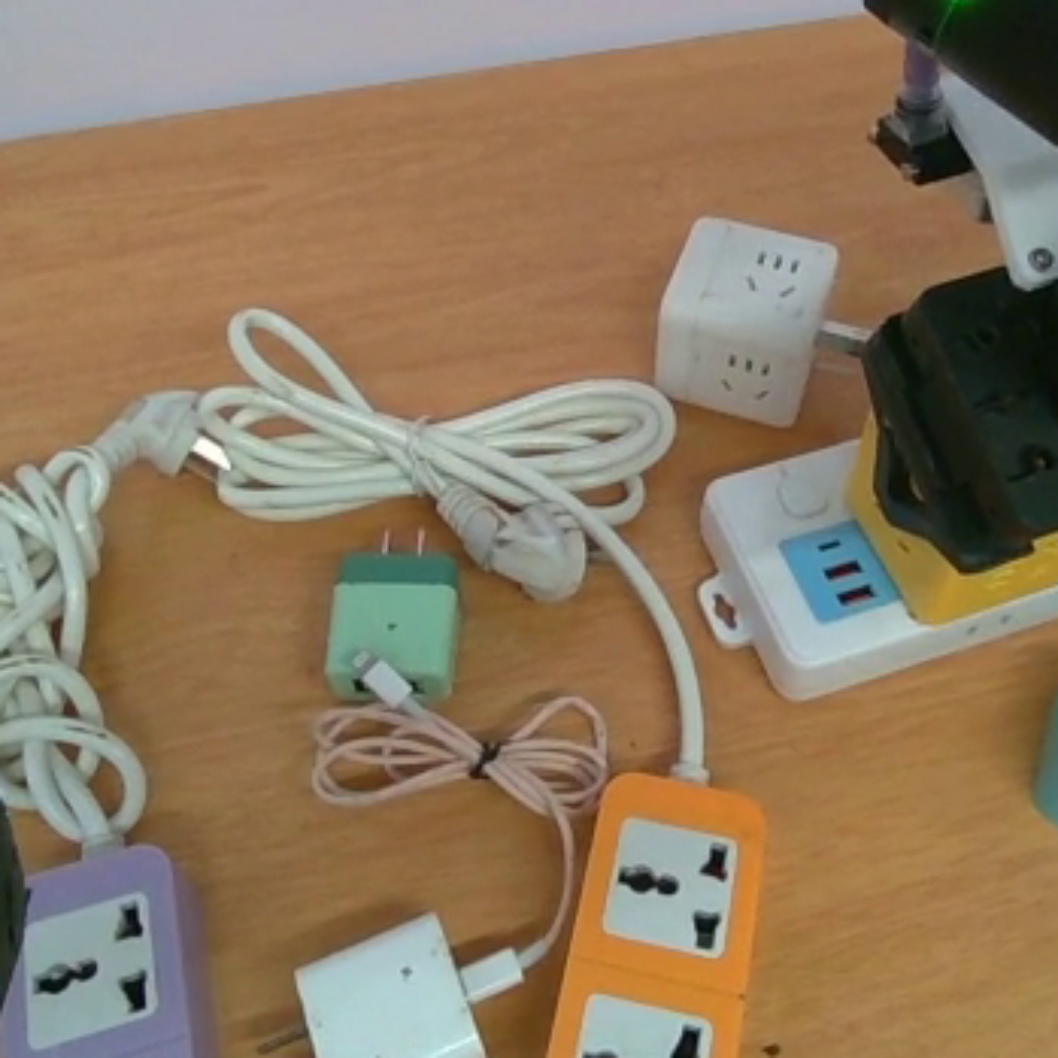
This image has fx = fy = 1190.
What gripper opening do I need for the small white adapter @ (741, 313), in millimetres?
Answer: Approximately 56 mm.
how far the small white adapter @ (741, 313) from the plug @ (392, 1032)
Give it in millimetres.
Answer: Approximately 260 mm.
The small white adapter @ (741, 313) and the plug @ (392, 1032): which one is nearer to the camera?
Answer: The plug.
